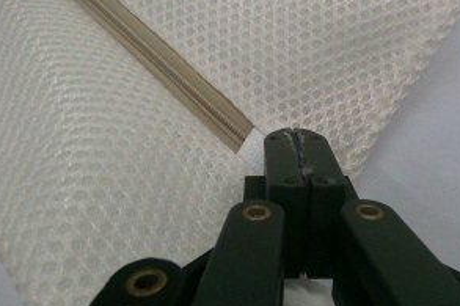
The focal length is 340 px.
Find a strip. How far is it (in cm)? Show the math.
Pixel: (153, 58)
Endpoints: (136, 57), (156, 35)
Apparent size = sqrt((156 - 136)**2 + (57 - 35)**2) = 30 px
Physical size ~ 1.1 cm
Distance from the camera = focal length * physical size / apparent size = 340 * 1.1 / 30 = 12.5 cm
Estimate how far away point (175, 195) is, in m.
0.093
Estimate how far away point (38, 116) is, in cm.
10.3
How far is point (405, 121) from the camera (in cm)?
12.1
